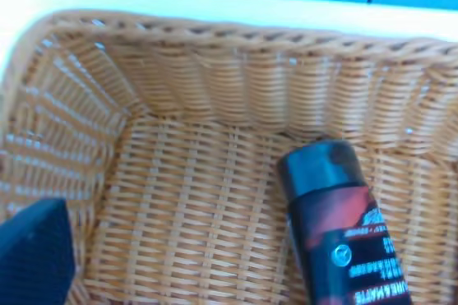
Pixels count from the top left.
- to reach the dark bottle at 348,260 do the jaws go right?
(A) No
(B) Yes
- (B)
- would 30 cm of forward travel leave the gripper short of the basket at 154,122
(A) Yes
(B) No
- (B)
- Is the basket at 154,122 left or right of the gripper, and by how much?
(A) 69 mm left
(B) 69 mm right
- (A)
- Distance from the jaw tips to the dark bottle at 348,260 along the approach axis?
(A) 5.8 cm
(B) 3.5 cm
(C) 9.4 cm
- (C)
